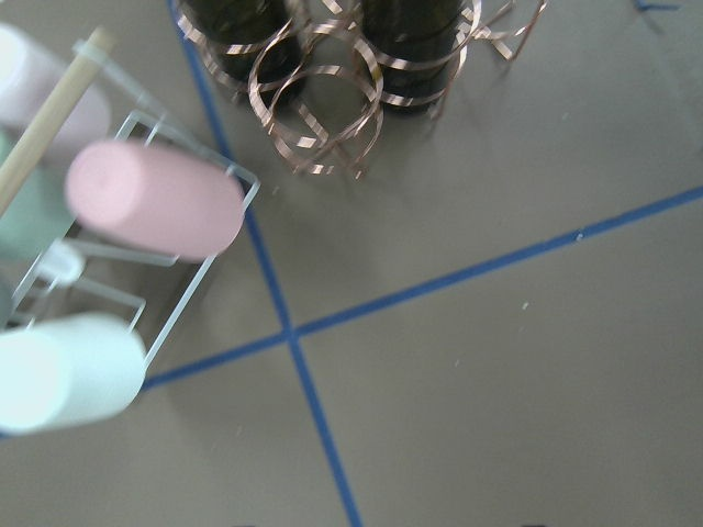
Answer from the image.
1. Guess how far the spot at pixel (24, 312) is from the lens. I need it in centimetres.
Approximately 44.5 cm
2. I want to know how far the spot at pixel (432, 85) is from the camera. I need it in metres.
Approximately 0.396 m
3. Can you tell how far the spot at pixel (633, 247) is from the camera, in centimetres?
Approximately 43.4 cm
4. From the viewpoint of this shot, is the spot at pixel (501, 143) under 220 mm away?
No
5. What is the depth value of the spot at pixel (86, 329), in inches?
Approximately 12.6 in
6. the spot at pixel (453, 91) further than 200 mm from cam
Yes
